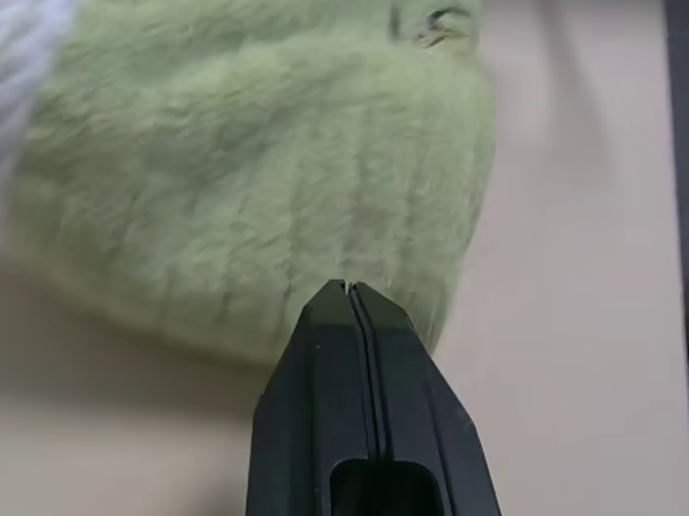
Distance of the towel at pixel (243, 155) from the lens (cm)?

About 14.0 cm

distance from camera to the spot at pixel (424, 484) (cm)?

About 8.2 cm

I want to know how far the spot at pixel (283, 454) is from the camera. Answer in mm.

About 84 mm

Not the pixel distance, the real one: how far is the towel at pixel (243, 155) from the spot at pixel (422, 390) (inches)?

About 2.8 in

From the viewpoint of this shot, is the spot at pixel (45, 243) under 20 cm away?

Yep

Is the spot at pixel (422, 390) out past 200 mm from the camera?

Nope

